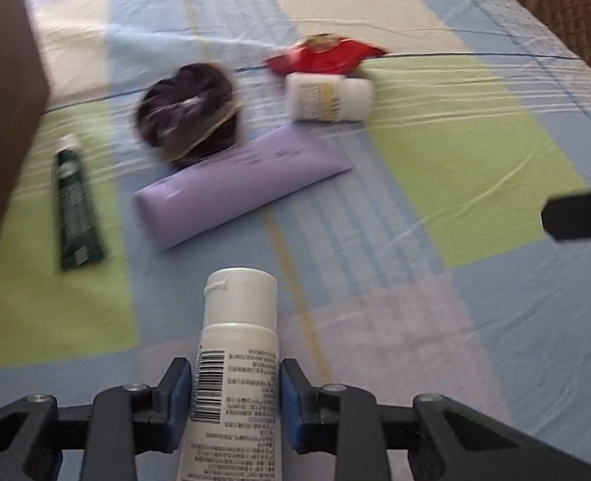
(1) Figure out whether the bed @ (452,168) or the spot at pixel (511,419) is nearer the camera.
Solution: The spot at pixel (511,419) sits closer.
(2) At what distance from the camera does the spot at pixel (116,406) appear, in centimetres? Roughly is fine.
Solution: 9 cm from the camera.
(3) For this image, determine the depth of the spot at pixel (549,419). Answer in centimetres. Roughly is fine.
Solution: The depth is 17 cm.
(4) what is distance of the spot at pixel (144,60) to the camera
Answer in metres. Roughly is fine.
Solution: 0.28 m, roughly.
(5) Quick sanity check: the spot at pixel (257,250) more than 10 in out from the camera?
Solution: No
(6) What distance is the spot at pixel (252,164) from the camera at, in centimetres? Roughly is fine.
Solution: Around 21 cm.
